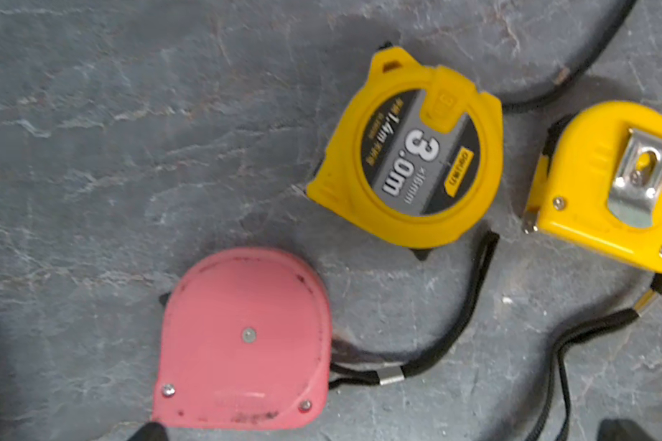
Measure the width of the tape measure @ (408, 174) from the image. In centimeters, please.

5.7

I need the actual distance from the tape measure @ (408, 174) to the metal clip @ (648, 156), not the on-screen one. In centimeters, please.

8.9

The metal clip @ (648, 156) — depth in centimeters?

17.5

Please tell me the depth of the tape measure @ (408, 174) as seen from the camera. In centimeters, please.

16.1

